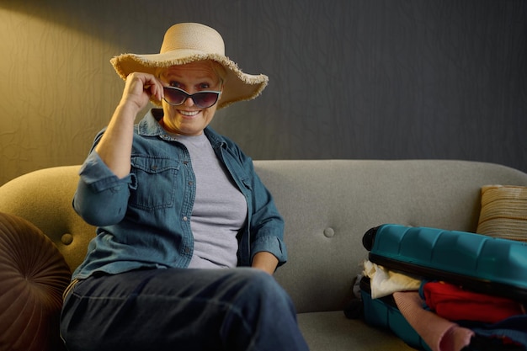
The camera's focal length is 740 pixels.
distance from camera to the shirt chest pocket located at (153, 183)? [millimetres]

Approximately 1859 millimetres.

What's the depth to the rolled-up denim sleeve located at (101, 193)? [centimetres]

Approximately 169 centimetres.

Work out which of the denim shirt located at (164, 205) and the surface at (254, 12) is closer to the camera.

The denim shirt located at (164, 205) is closer to the camera.

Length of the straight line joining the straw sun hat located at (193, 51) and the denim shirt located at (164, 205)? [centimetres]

Somewhere around 41 centimetres.

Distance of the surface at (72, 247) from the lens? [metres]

2.10 metres, roughly.

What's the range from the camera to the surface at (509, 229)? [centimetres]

Maybe 214 centimetres.

